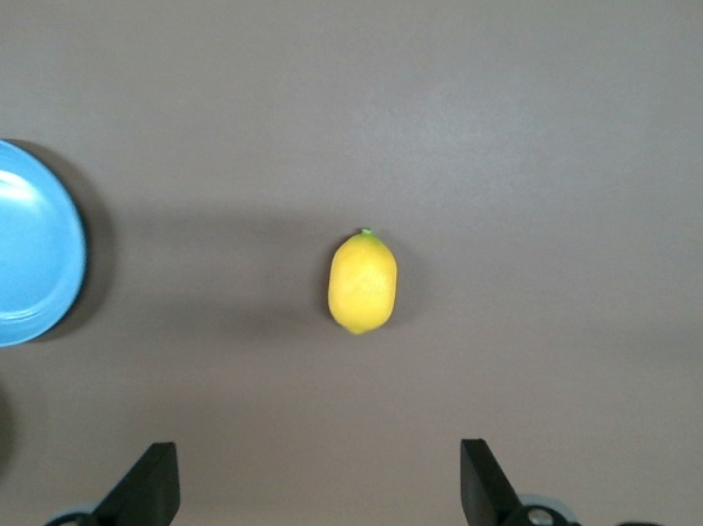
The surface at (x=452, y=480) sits 50 centimeters from the camera.
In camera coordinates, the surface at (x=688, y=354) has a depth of 47 centimeters.
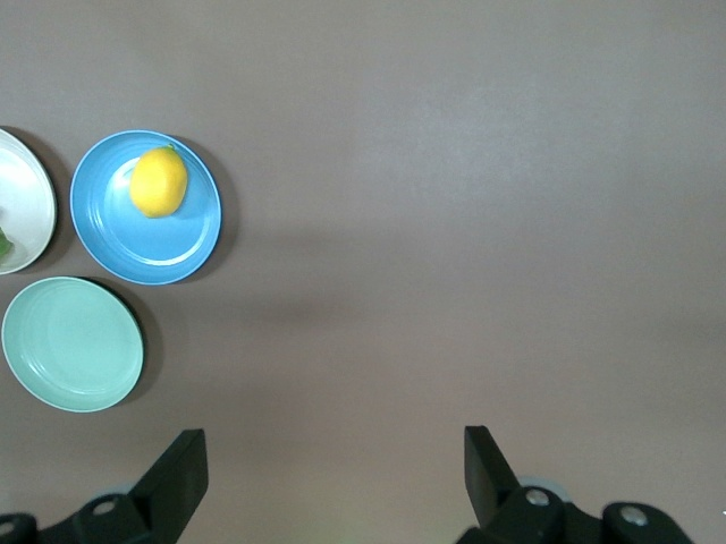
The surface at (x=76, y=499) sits 69 centimeters from the camera.
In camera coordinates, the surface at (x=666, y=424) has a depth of 61 centimeters.
